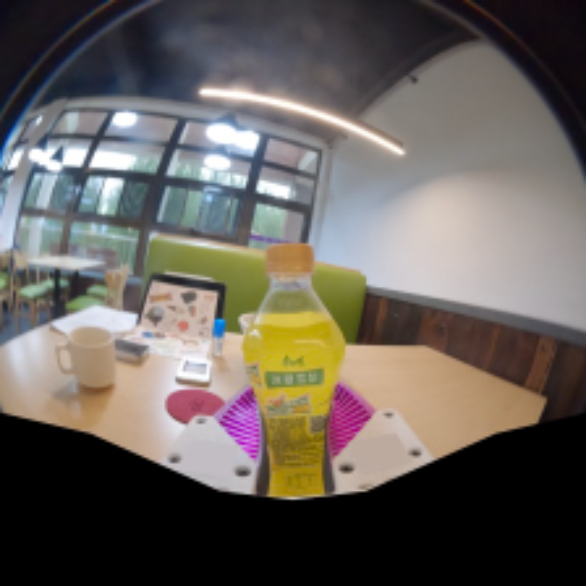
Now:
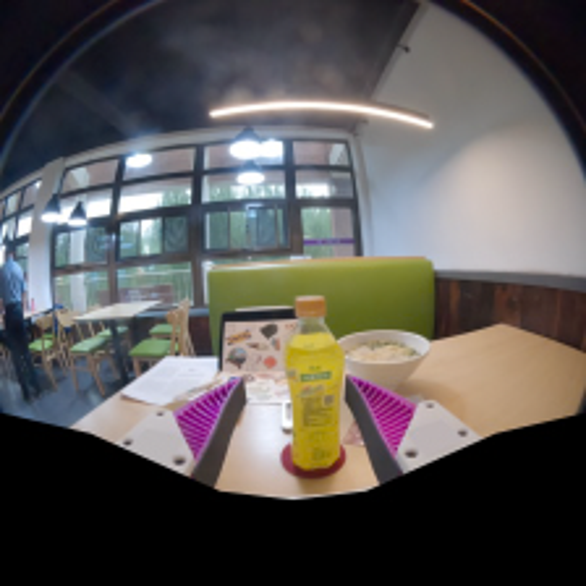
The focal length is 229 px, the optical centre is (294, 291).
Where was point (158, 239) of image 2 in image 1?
[116, 201]
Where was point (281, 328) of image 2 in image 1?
[200, 297]
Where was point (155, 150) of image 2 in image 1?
[142, 113]
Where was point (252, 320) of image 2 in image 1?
[176, 284]
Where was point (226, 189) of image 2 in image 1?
[191, 167]
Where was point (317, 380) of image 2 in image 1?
moved
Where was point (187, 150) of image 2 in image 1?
[169, 120]
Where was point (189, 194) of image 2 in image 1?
[157, 164]
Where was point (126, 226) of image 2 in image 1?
[92, 181]
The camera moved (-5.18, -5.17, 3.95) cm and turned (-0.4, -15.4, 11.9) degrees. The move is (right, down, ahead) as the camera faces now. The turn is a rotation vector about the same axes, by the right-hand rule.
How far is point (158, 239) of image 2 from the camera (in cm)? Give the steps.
Match in image 1: (116, 201)
Lens distortion: too large to triangulate
Depth by eye: about 272.7 cm
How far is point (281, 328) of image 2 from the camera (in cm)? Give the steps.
Match in image 1: (200, 297)
Lens distortion: too large to triangulate
Depth by eye: about 62.3 cm
